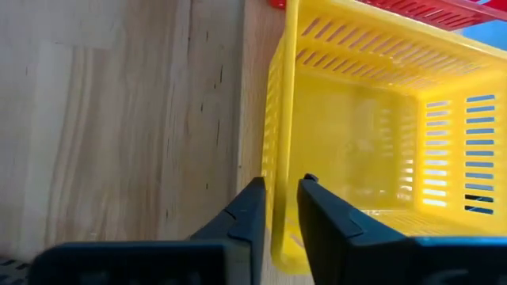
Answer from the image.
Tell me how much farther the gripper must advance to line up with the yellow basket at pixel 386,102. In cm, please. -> 12.0 cm.
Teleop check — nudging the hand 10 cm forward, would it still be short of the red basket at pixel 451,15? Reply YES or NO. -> YES.
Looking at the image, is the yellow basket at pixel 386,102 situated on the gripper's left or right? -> Right.
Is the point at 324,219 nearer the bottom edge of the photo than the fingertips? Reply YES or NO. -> YES.
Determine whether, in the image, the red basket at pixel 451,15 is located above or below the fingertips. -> Above.
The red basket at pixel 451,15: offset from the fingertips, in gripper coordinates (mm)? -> 151 mm right, 81 mm up and 143 mm forward.
